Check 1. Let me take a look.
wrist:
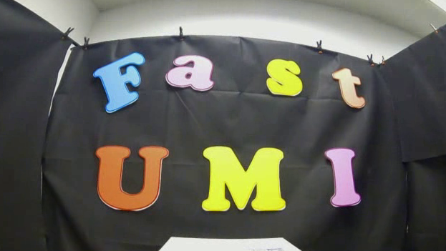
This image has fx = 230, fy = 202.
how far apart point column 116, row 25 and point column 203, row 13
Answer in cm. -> I get 54.4 cm.
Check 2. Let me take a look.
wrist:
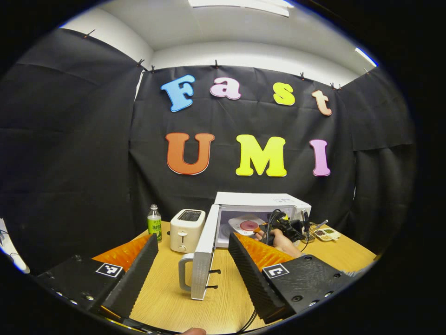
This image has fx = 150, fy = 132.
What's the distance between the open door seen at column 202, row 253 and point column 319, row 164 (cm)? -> Roughly 101.2 cm.
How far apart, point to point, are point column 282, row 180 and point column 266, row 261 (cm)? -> They're about 88.6 cm apart.
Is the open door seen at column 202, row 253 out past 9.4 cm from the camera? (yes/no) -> Yes
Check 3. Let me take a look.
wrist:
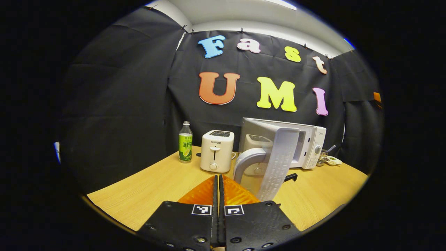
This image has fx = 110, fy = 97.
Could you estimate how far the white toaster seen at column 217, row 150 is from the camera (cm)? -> Around 38.3 cm.
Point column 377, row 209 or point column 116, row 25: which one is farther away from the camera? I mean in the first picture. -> My answer is point column 116, row 25.
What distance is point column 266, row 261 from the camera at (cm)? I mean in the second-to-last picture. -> Its depth is about 8.6 cm.
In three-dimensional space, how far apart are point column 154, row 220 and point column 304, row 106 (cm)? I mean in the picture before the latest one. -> Somewhere around 126.4 cm.
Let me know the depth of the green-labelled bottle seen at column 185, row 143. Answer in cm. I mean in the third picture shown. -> 44.8 cm or so.
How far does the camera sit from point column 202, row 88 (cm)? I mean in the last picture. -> 78.2 cm from the camera.
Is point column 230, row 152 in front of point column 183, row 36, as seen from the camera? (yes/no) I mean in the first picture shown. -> Yes
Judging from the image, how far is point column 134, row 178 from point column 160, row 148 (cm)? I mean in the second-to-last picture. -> Around 30.8 cm, point to point.
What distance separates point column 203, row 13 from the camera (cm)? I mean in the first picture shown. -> Estimated at 129.8 cm.
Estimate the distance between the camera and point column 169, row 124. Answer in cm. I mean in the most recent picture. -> 82.7 cm or so.
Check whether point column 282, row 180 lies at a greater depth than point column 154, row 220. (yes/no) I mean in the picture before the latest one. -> Yes
